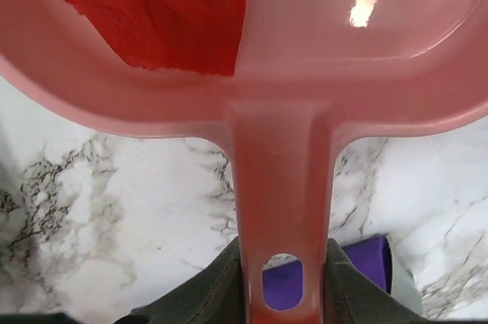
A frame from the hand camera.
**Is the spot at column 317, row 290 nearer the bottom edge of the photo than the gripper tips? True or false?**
True.

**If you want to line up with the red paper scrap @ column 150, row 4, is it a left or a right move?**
Left, as far as I can tell.

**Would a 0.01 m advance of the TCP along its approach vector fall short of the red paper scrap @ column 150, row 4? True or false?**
True

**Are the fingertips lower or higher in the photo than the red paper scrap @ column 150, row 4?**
The fingertips are lower in the photo.

